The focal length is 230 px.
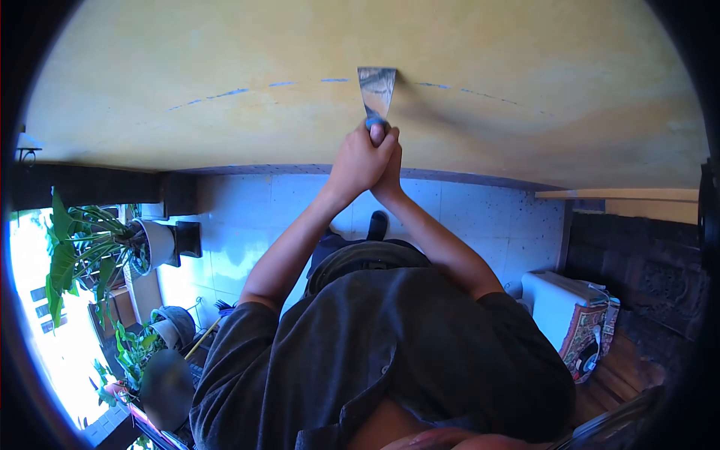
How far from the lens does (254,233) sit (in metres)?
1.60

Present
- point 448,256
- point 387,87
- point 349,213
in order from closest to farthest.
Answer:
point 387,87 < point 448,256 < point 349,213

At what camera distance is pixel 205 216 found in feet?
5.23

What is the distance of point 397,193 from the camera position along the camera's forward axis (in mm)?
388

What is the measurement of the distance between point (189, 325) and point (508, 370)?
222.5 cm

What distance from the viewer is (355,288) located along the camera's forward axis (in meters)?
0.35

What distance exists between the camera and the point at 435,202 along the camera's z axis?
58.03 inches

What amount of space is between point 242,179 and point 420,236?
155.3 cm

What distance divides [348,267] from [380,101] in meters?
0.30

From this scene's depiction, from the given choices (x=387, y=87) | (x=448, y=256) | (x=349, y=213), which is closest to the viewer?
(x=387, y=87)

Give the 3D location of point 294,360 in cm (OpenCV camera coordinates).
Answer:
(-7.5, 15.5, 20.7)

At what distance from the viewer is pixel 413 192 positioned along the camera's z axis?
1469mm

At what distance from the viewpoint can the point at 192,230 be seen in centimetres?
150.5

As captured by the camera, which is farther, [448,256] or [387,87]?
[448,256]

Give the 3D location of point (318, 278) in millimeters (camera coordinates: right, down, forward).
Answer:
(-94, 128, 461)

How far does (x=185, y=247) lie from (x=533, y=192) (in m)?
2.81

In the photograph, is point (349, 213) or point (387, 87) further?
point (349, 213)

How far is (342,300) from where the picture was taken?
315mm

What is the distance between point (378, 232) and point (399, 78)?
126.9cm

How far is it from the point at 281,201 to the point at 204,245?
2.826 ft

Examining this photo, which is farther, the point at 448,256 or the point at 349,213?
the point at 349,213

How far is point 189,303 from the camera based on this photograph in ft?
5.25

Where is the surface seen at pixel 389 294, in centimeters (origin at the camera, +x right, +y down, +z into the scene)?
(3.6, 11.1, 31.9)
